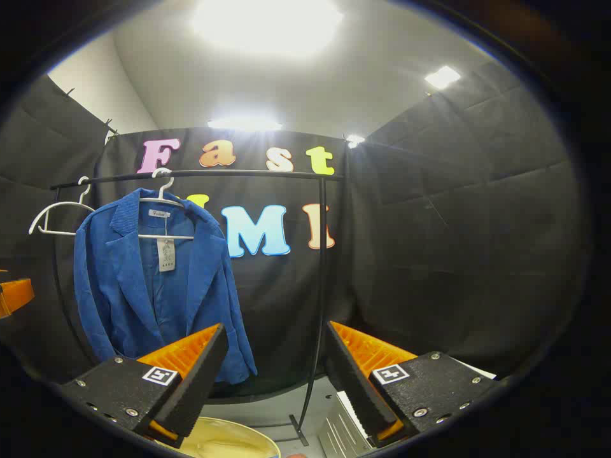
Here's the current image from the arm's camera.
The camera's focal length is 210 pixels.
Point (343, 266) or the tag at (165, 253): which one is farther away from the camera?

That would be point (343, 266).

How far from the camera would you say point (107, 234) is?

The depth is 260 mm.

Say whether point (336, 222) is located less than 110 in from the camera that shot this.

Yes.

